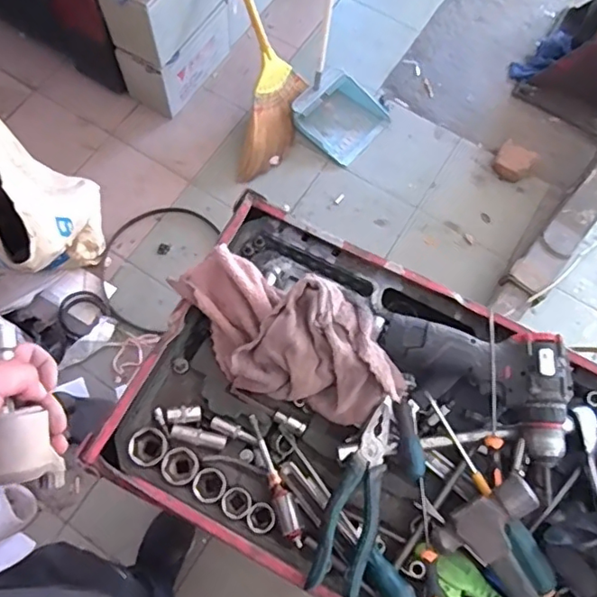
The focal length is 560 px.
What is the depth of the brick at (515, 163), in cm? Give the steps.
Edges: (496, 153), (530, 171)
True size ≈ 11.8 cm
Size in the image = √((530 - 496)² + (171 - 153)²) = 38 px
Distance from the camera = focal length · true size / size in the image = 560 · 11.8 / 38 = 173.9 cm
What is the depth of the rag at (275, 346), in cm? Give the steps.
Edges: (179, 295), (403, 376)
True size ≈ 27.6 cm
Size in the image = √((403 - 179)² + (376 - 295)²) = 238 px
Distance from the camera = focal length · true size / size in the image = 560 · 27.6 / 238 = 64.9 cm
